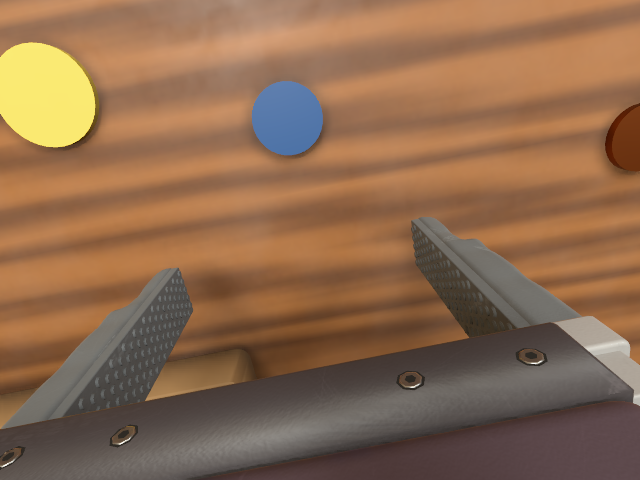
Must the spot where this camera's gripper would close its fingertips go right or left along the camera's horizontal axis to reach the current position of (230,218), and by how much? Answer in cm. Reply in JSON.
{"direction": "left", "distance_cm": 4.0}

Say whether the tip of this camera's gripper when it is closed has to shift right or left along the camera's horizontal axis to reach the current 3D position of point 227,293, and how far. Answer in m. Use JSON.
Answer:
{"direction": "left", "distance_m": 0.046}

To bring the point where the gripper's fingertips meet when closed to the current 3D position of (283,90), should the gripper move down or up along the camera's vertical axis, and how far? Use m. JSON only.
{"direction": "up", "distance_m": 0.087}

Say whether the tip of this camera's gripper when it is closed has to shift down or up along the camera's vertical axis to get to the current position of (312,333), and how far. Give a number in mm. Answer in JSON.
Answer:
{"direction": "down", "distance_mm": 46}

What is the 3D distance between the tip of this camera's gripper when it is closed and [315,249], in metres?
0.041

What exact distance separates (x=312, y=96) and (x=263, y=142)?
3.4 cm

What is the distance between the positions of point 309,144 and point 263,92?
0.034 m

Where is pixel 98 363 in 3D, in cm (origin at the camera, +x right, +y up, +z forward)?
(-6.5, -3.6, 11.3)

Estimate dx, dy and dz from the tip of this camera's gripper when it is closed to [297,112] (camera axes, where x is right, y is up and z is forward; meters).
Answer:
(-0.001, 0.077, 0.010)

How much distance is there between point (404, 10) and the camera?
0.614 ft

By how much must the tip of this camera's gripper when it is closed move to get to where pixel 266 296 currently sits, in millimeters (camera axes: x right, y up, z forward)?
(-22, -22, 48)

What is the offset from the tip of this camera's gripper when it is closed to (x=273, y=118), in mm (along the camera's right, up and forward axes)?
(-14, 74, 11)

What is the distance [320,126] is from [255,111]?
1.32 inches

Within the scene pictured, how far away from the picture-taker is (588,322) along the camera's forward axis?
85 mm

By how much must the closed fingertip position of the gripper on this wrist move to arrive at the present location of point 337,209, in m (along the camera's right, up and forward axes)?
(0.020, 0.030, 0.033)

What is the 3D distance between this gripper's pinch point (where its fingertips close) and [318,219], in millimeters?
43

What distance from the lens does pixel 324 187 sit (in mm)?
213

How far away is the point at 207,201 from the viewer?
0.699 ft

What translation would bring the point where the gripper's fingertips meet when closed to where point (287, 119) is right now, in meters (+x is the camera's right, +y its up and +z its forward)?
(-0.007, 0.074, 0.011)

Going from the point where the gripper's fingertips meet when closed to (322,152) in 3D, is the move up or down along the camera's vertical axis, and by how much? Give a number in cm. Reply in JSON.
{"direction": "up", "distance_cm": 6.0}
